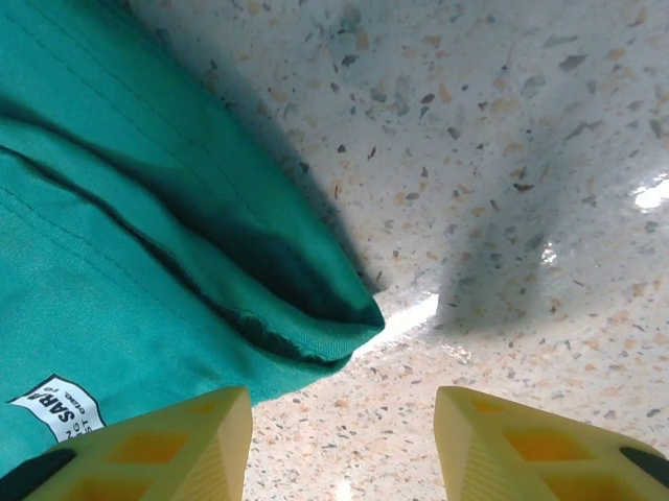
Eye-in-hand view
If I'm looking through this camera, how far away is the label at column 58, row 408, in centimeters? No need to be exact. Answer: 15 centimeters
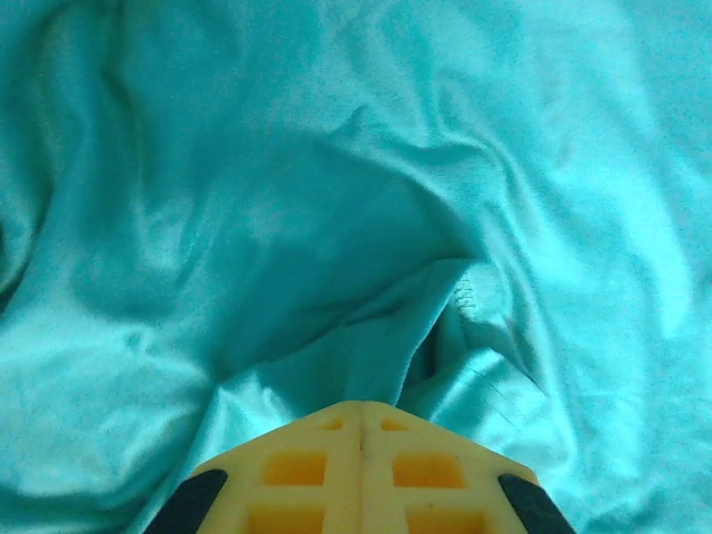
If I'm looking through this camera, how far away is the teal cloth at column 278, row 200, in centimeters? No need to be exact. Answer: 14 centimeters
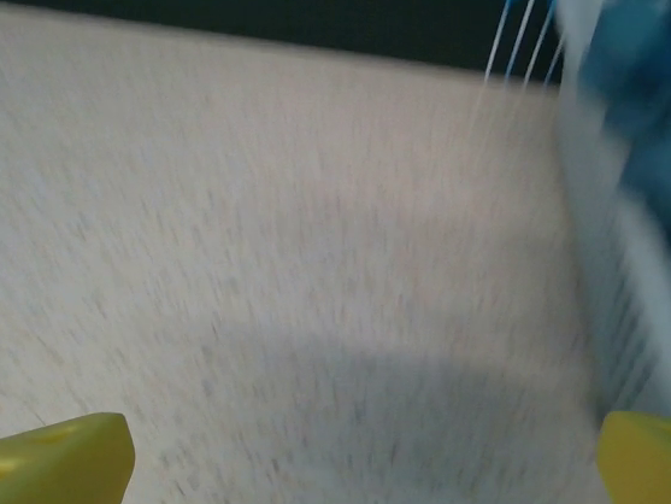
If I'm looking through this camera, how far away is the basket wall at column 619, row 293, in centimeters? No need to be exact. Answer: 20 centimeters
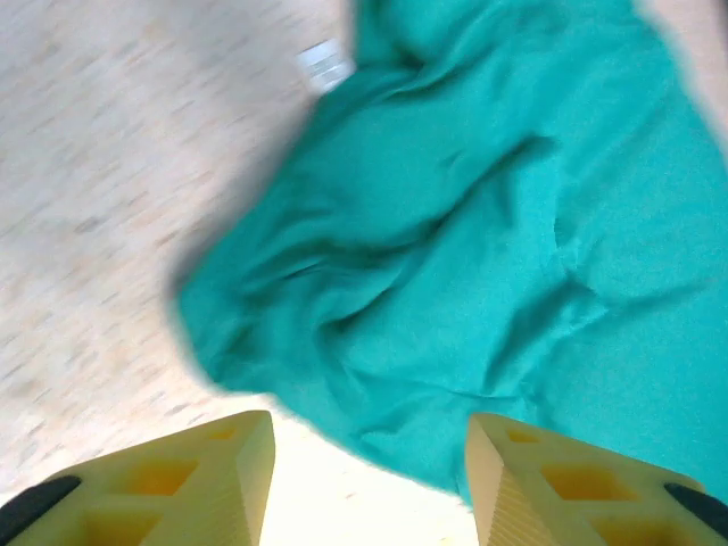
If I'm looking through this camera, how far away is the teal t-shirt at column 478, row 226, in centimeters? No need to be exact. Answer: 24 centimeters
